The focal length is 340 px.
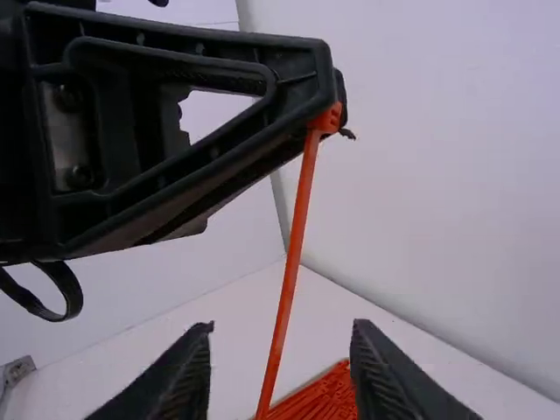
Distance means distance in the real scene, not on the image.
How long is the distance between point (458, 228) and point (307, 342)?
324mm

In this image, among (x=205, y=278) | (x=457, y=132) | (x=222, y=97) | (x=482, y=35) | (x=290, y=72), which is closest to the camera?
(x=290, y=72)

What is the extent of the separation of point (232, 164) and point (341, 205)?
667mm

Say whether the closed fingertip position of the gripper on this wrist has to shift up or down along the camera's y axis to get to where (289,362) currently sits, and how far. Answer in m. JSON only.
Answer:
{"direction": "down", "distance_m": 0.220}

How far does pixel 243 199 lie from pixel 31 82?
79.3 cm

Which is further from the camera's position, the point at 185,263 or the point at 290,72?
the point at 185,263

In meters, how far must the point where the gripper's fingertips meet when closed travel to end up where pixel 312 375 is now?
0.508

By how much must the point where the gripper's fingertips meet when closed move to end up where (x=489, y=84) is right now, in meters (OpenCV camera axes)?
(0.257, -0.195, 0.325)

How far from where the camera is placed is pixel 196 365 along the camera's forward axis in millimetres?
81

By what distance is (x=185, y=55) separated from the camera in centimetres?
8.4

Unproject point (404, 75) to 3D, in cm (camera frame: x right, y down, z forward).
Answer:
(18.6, -20.9, 51.5)

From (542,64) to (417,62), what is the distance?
0.524ft

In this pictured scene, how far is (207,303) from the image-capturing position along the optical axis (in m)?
0.820

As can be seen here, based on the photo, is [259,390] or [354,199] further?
[354,199]

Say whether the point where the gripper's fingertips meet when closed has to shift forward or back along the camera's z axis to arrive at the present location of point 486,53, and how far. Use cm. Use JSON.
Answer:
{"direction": "forward", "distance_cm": 31.7}

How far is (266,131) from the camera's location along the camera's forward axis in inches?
3.21

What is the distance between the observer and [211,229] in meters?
0.843

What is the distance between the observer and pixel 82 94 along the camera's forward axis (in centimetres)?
9.0

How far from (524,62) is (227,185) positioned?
1.432 ft

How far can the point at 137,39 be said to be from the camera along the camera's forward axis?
8.5cm

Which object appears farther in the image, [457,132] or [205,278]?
[205,278]

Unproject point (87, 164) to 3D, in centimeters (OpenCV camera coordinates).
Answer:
(-5.2, -1.3, 9.1)

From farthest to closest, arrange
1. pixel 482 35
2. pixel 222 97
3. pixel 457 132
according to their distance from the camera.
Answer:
pixel 222 97, pixel 457 132, pixel 482 35

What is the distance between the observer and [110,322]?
752 mm

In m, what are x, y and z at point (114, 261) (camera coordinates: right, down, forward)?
(-0.360, 0.102, 0.736)

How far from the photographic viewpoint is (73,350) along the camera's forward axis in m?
0.724

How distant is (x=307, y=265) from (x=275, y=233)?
0.124 metres
